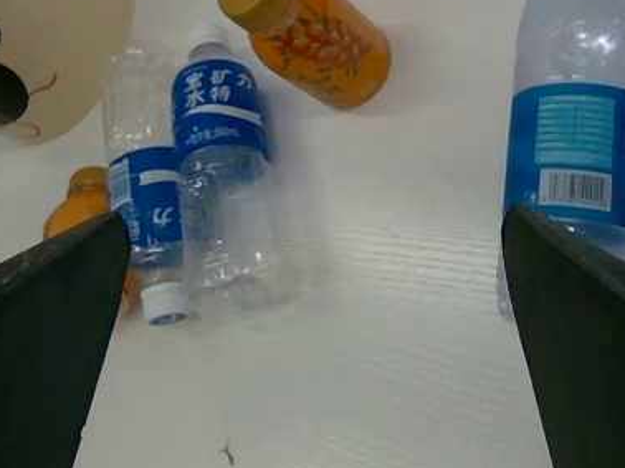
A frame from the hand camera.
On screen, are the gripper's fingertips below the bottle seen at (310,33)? Yes.
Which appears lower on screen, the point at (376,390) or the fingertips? The point at (376,390) is lower in the image.
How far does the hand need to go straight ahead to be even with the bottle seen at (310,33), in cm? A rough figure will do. About 20 cm.
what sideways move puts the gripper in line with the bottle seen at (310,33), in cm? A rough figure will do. 1 cm left, more or less.
